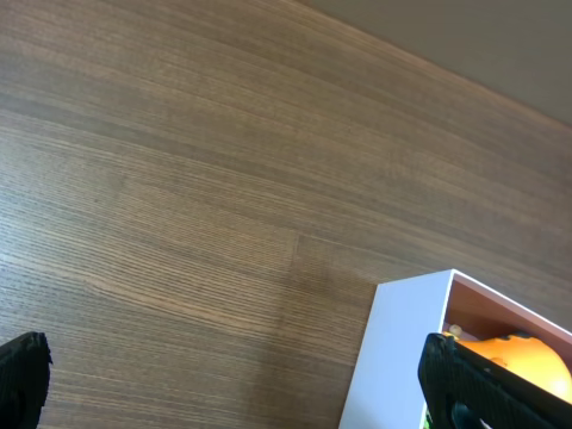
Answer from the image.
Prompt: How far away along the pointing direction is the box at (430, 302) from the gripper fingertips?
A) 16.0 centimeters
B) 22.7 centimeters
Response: A) 16.0 centimeters

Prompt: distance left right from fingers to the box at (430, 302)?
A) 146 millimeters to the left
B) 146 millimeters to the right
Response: B) 146 millimeters to the right

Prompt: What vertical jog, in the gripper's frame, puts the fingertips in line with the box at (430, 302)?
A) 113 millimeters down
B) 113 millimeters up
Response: A) 113 millimeters down

